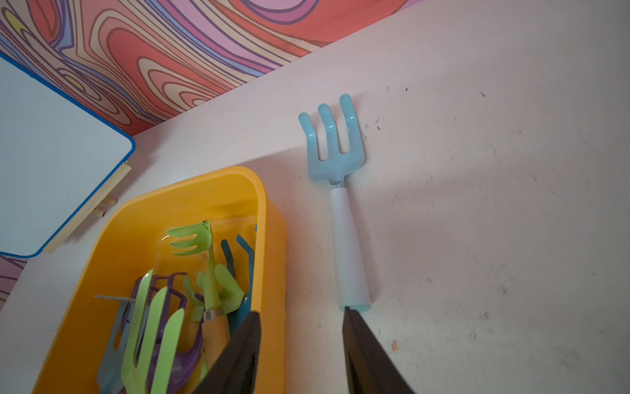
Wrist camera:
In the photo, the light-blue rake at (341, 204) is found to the right of the gripper.
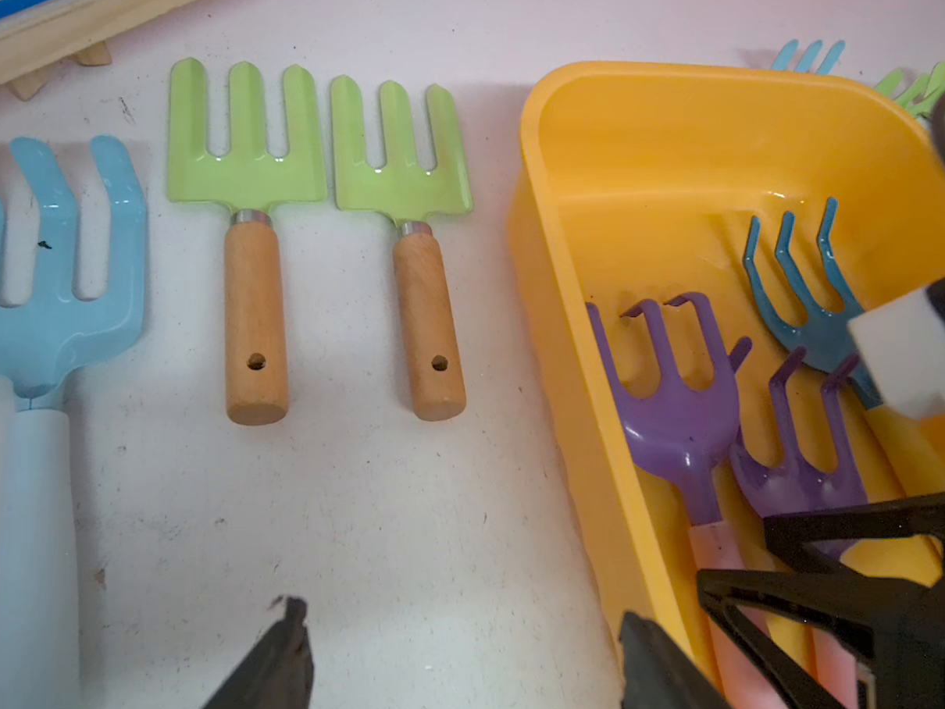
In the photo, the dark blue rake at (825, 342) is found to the right of the gripper.
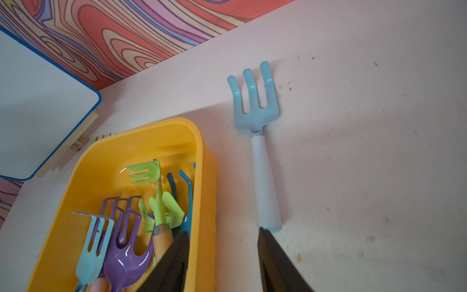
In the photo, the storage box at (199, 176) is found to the left of the gripper.
